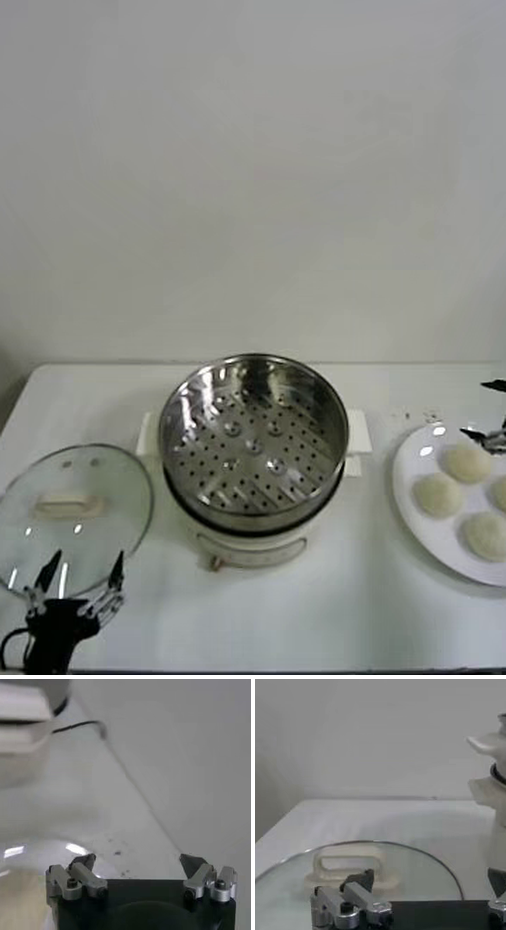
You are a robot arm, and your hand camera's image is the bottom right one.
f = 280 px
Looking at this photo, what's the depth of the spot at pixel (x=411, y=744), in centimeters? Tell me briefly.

The spot at pixel (x=411, y=744) sits 65.9 cm from the camera.

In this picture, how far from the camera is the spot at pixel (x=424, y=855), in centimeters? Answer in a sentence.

The spot at pixel (x=424, y=855) appears at a camera distance of 45.4 cm.

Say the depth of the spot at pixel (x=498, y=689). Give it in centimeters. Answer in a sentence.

In this image, the depth of the spot at pixel (x=498, y=689) is roughly 59.0 cm.

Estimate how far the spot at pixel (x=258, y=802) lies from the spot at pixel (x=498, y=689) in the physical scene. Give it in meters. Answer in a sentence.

Measured point to point, the spot at pixel (x=498, y=689) and the spot at pixel (x=258, y=802) are 0.639 m apart.

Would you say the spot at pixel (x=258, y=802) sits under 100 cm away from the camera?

Yes.

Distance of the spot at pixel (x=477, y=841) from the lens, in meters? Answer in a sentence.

Along the camera's viewing axis, the spot at pixel (x=477, y=841) is 0.495 m out.

